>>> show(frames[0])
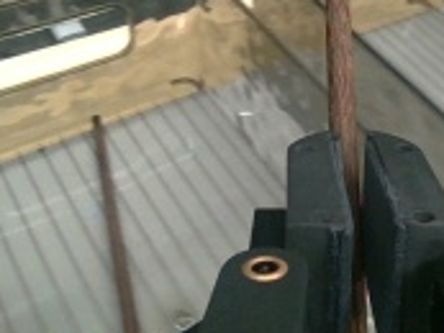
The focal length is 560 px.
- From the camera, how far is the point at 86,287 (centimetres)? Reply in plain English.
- The camera depth at the point at 86,287 is 23.9 cm.
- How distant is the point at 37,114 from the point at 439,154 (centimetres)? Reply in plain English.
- The distance of the point at 439,154 from the point at 37,114 is about 18.6 cm.
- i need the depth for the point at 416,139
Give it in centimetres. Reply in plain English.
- Judging by eye, the point at 416,139 is 22.0 cm from the camera.
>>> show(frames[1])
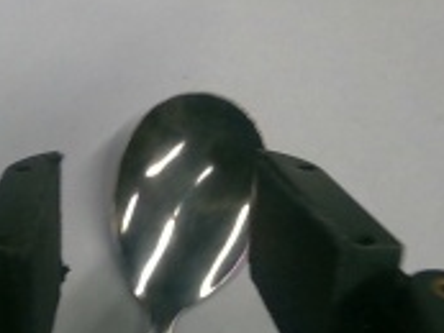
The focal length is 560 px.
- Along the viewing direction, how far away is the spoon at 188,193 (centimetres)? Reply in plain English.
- Along the camera's viewing axis, the spoon at 188,193 is 13.2 cm out.
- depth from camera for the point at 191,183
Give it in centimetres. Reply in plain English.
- In this image, the depth of the point at 191,183 is roughly 13.4 cm.
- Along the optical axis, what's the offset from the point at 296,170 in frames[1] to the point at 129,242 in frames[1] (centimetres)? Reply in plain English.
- The difference in camera distance, the point at 129,242 in frames[1] minus the point at 296,170 in frames[1], is 2.9 cm.
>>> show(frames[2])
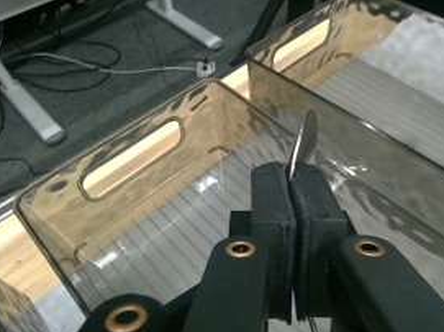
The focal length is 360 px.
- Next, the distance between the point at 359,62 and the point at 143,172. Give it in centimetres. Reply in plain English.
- Going straight from the point at 359,62 to the point at 143,172 covers 25.9 cm.
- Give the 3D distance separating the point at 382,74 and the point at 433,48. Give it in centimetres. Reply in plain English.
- The point at 433,48 lies at a distance from the point at 382,74 of about 5.9 cm.
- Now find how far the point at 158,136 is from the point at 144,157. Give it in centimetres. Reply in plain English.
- The point at 144,157 and the point at 158,136 are 1.9 cm apart.
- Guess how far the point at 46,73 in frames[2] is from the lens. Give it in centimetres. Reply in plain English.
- The point at 46,73 in frames[2] appears at a camera distance of 147.4 cm.
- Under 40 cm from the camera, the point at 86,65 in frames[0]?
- Yep.
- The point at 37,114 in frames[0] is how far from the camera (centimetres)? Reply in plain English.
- From where the picture was taken, the point at 37,114 in frames[0] is about 27.7 cm away.
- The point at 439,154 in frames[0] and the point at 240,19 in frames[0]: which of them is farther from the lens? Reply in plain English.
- Measured from the camera, the farther of the point at 439,154 in frames[0] and the point at 240,19 in frames[0] is the point at 240,19 in frames[0].
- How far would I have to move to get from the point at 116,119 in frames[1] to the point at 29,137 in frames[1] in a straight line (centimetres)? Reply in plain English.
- The 3D distance between the point at 116,119 in frames[1] and the point at 29,137 in frames[1] comes to 2.5 cm.
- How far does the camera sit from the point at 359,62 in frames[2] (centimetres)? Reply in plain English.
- The depth of the point at 359,62 in frames[2] is 37.4 cm.
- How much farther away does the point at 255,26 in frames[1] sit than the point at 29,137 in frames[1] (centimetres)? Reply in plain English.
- The front-to-back separation from the point at 29,137 in frames[1] back to the point at 255,26 in frames[1] is 3.9 cm.
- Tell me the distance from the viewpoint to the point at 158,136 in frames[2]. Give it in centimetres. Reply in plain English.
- Relative to the camera, the point at 158,136 in frames[2] sits at a depth of 26.3 cm.
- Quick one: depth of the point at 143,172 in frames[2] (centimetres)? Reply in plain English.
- The distance between the lens and the point at 143,172 in frames[2] is 27.3 cm.
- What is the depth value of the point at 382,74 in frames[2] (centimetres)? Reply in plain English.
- The camera is separated from the point at 382,74 in frames[2] by 36.0 cm.
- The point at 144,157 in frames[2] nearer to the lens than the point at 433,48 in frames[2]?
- Yep.
